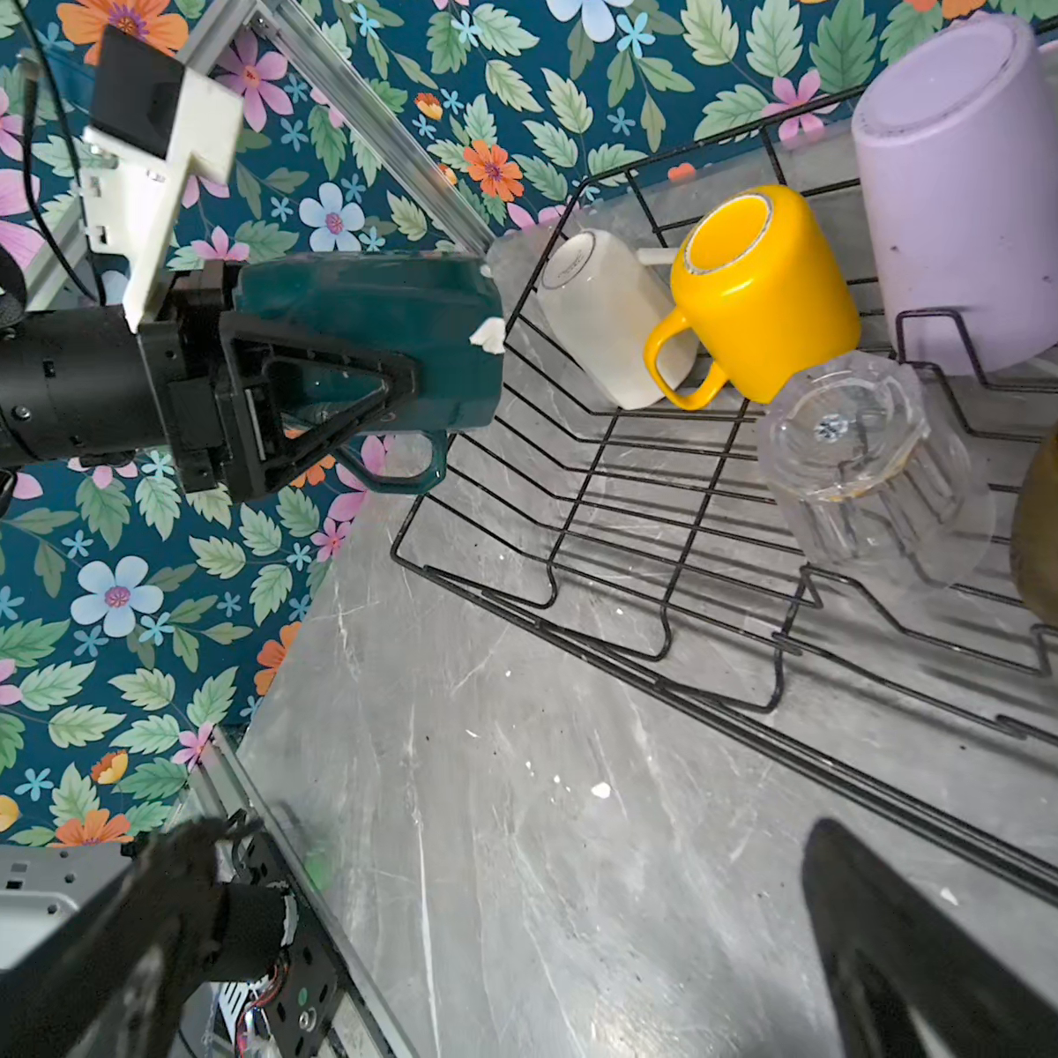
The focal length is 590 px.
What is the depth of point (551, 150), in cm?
69.5
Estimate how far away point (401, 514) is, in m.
0.687
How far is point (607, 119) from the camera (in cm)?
62.3
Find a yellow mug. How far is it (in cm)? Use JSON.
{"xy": [764, 299], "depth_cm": 31.7}
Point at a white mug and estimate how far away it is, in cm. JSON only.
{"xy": [606, 299], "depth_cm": 39.5}
